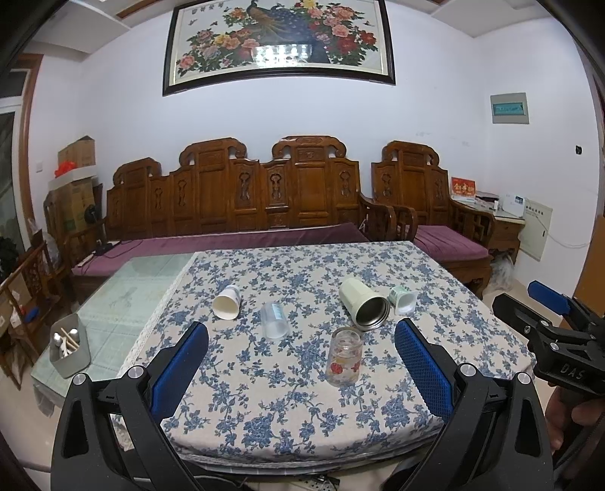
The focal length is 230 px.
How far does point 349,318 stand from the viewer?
21.77 inches

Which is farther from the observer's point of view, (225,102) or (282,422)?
(225,102)

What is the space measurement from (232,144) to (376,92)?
1.141 metres

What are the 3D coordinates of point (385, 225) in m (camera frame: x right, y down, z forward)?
(0.434, -0.165, 1.151)

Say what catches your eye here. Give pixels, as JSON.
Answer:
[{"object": "glass cup", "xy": [344, 356]}]

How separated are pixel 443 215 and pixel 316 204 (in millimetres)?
1050

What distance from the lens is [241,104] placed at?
1.361 metres

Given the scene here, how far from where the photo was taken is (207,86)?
1271 mm

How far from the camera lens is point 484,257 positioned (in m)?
1.132

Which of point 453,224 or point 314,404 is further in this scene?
point 453,224

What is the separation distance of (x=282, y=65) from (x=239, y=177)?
0.917m

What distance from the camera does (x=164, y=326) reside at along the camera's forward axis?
509mm

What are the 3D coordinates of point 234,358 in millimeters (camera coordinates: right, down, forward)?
(-142, 212, 438)

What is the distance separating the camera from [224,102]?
1340 mm

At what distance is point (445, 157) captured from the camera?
1.552 meters

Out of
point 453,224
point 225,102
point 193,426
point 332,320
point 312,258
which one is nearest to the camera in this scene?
point 193,426

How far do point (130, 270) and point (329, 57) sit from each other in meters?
1.855

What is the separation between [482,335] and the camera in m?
0.435
